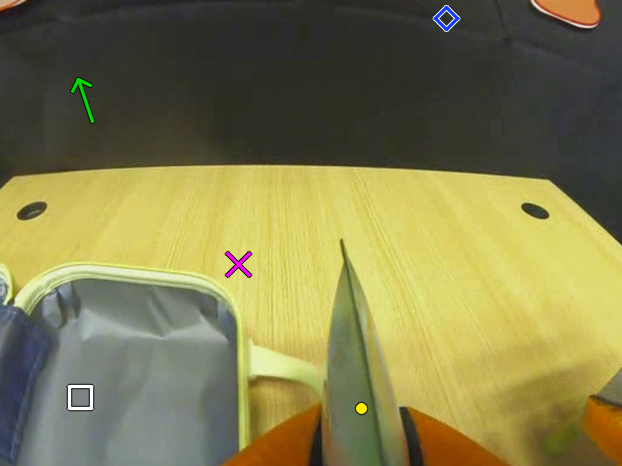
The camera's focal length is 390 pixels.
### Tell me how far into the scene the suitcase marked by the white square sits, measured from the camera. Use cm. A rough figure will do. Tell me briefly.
27 cm or so.

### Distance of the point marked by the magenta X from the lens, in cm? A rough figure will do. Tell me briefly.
Roughly 46 cm.

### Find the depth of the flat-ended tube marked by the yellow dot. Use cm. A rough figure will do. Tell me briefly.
Depth: 10 cm.

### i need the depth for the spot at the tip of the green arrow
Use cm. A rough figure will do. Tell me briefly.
Maybe 48 cm.

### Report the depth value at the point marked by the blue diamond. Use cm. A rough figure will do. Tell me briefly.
About 47 cm from the camera.

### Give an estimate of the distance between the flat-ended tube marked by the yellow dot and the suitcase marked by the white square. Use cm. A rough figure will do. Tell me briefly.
roughly 30 cm

